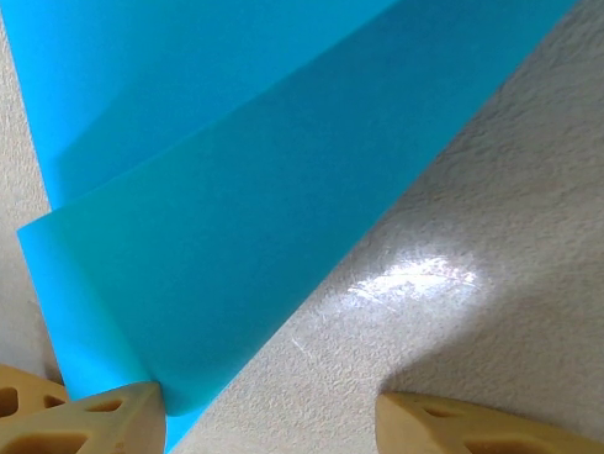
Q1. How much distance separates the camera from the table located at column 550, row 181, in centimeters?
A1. Roughly 5.8 cm.

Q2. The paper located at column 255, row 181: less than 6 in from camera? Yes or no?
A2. Yes.

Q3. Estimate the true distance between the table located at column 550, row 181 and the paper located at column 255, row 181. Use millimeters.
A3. Estimated: 37 mm.

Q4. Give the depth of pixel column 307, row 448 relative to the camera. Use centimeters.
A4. It's about 10.8 cm away.

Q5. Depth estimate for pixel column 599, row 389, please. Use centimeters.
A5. It's roughly 7.0 cm from the lens.

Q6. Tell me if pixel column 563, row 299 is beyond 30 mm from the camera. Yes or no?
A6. Yes.

